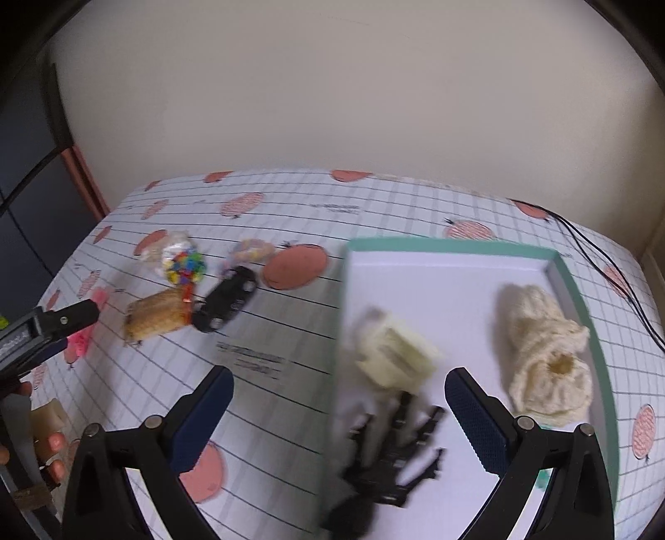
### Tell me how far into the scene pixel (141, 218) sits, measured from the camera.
417 millimeters.

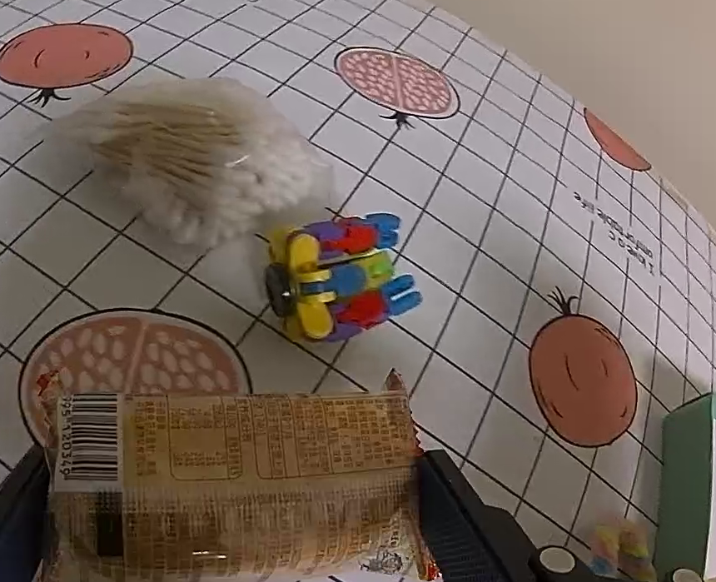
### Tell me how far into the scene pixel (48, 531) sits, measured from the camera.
78 millimeters.

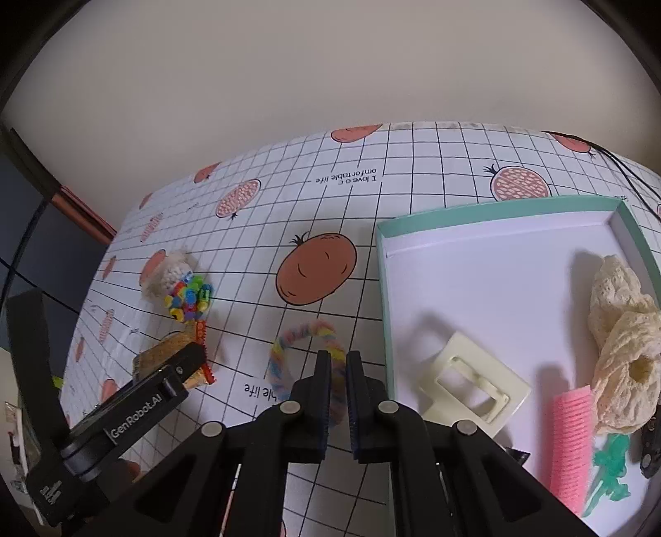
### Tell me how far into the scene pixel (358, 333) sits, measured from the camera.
168 millimeters.

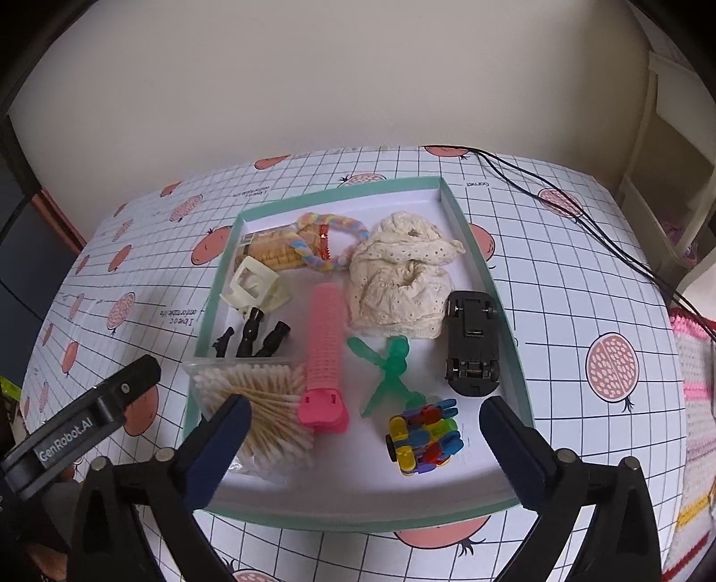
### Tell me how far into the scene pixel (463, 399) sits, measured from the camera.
172 millimeters.

